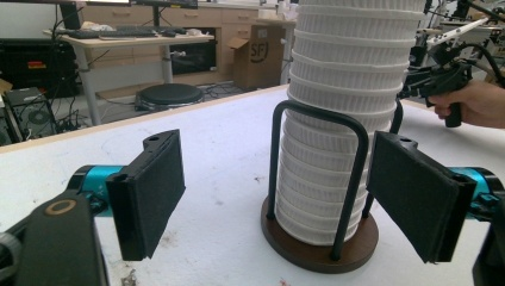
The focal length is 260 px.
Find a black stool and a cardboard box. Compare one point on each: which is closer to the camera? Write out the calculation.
Black stool: at (166, 97), depth ≈ 122.1 cm
Cardboard box: at (259, 50), depth ≈ 262.9 cm
Compare the depths: 122.1 < 262.9
Closer: black stool
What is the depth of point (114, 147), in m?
0.358
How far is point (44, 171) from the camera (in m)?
0.300
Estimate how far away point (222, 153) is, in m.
0.359
